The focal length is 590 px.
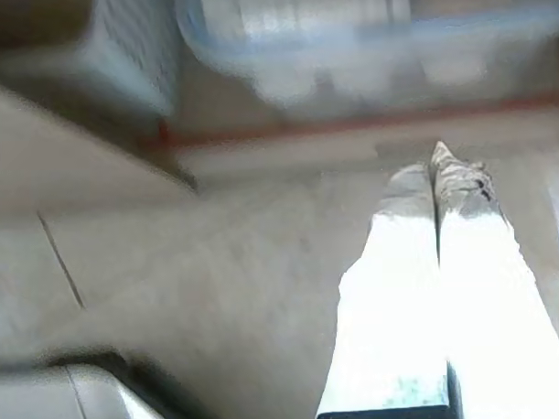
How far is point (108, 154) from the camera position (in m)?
0.49

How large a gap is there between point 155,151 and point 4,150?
0.531ft

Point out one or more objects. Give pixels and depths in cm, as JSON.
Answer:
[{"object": "pale perforated basket", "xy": [130, 15], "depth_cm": 53.5}]

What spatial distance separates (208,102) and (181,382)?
1.059 feet

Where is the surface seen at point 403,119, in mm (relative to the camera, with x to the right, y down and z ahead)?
(128, -93, 589)

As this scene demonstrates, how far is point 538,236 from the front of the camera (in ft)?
2.12

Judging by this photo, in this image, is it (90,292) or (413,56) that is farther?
(90,292)

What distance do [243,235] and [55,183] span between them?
0.23 metres

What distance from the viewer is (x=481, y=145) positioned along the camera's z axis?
611 mm

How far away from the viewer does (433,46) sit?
404 millimetres

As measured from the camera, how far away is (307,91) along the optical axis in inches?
21.55

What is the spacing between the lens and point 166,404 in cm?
46.7

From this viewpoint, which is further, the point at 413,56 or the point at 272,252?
the point at 272,252

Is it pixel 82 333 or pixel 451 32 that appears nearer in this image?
pixel 451 32

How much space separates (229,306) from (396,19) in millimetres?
422

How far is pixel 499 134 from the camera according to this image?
0.59 m

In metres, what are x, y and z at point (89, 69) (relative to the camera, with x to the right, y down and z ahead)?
(-0.148, -0.111, 0.498)

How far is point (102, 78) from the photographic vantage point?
0.53 metres
